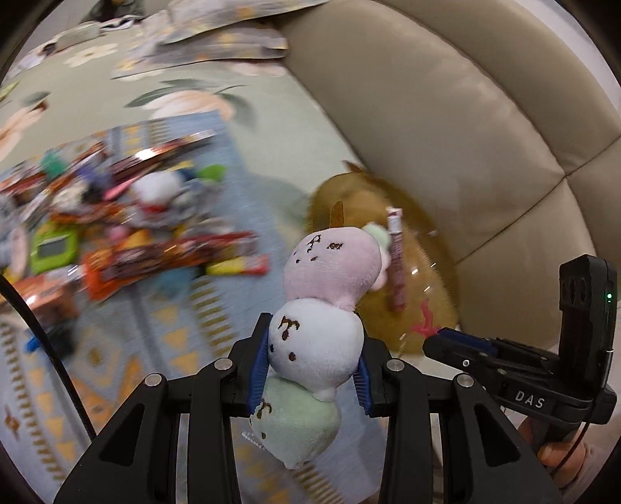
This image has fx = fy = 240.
[INFO] depth at pixel (388, 63): 333mm
[INFO] straight-line distance pixel (247, 173) to pixel (342, 391): 311mm
[INFO] pixel (247, 173) camera distance: 315mm
